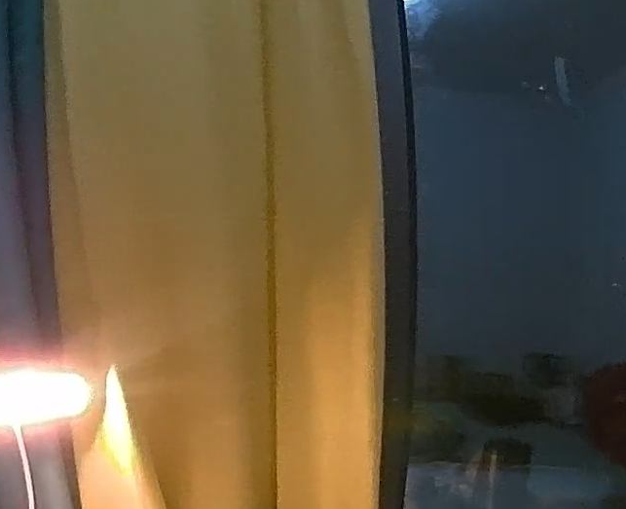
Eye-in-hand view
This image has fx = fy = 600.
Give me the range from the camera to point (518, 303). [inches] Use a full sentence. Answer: In camera coordinates, point (518, 303) has a depth of 29.3 inches.
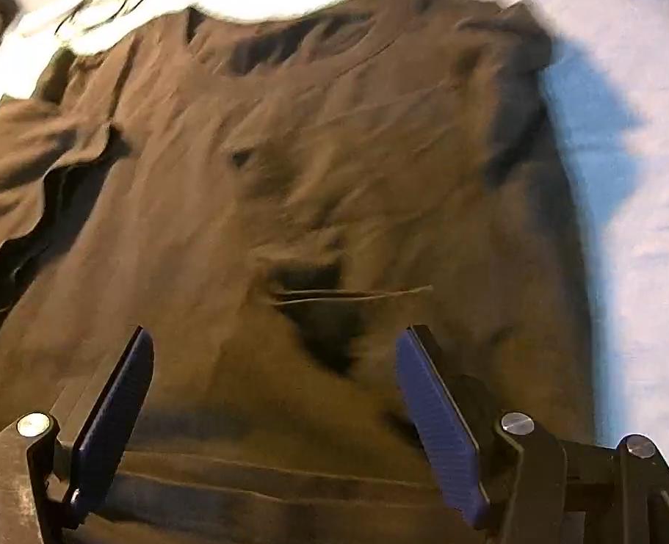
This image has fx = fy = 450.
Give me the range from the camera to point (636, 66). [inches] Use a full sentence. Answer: In camera coordinates, point (636, 66) has a depth of 8.3 inches.
